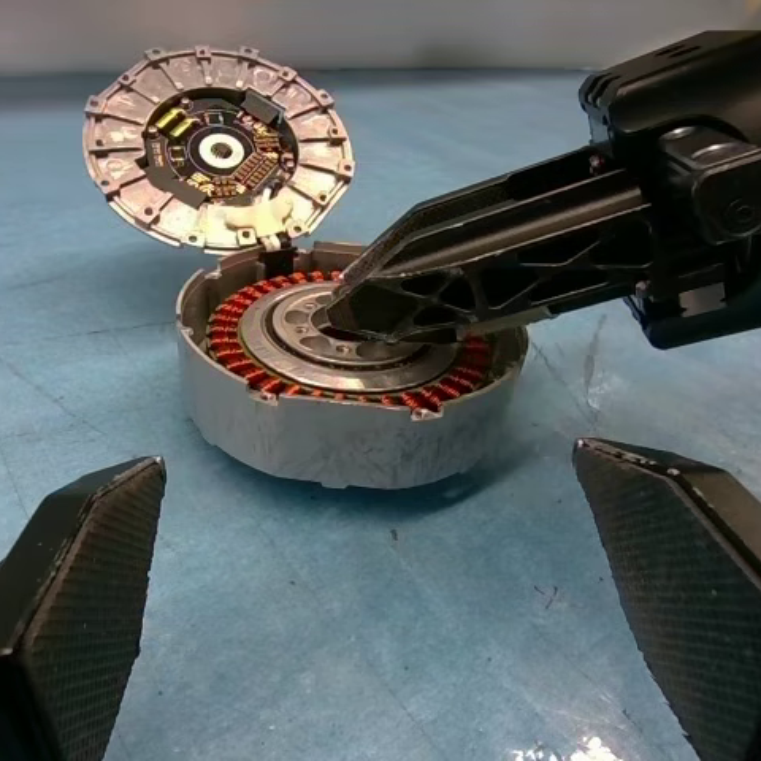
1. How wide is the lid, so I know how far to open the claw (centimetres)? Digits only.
8.8
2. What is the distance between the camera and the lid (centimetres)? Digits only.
21.5
